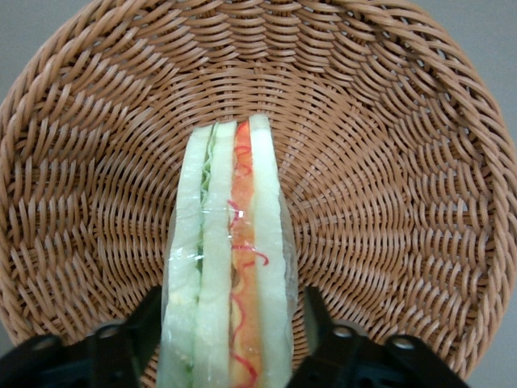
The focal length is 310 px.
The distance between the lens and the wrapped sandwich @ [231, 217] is 137 mm.
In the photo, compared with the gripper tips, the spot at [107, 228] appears higher.
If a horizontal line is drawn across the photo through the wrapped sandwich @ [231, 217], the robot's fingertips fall below it.
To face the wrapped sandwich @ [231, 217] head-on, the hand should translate 1 mm left and 48 mm up.
